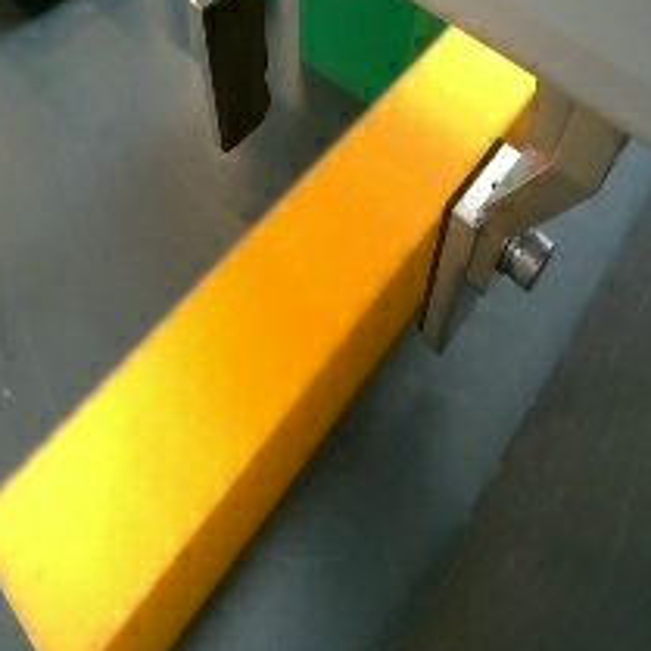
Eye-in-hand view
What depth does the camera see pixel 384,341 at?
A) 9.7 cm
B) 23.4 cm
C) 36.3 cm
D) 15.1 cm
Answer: D
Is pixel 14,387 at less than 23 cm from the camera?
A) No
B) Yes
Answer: B
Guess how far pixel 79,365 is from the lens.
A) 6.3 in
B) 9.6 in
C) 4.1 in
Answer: A
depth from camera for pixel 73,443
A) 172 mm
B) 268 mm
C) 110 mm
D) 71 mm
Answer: C
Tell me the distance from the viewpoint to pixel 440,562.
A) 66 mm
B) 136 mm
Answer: B
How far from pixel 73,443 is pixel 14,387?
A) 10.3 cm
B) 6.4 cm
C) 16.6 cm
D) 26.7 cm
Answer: B
